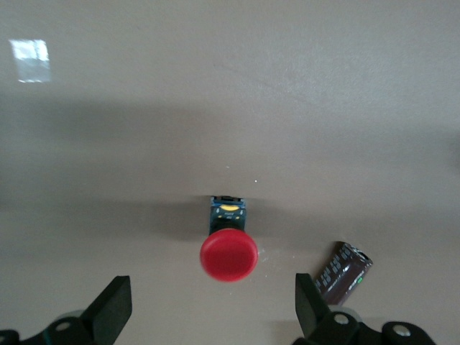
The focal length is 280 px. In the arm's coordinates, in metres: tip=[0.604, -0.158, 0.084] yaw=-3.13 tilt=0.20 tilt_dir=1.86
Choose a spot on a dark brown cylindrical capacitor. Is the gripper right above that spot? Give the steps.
Dark brown cylindrical capacitor: pixel (343, 273)
Where the gripper would land: (214, 261)
Offset right in the image ≈ 0.116 m
Offset up in the image ≈ -0.055 m
Image right, in the arm's axes = (cos(yaw), sin(yaw)) = (cos(-3.13), sin(-3.13)) = (-1.000, -0.012)
Image up, in the arm's axes = (-sin(yaw), cos(yaw)) = (0.012, -1.000)
Move = offset right × image right + offset up × image up = 0.116 × (-1.000, -0.012) + (-0.055) × (0.012, -1.000) = (-0.117, 0.054) m
Goal = tip + move = (0.604, -0.158) + (-0.117, 0.054) = (0.487, -0.104) m
Distance to move = √((-0.117)² + 0.054²) = 0.129 m
Lined up (within 0.02 m)? 0.129 ≥ 0.02, so no
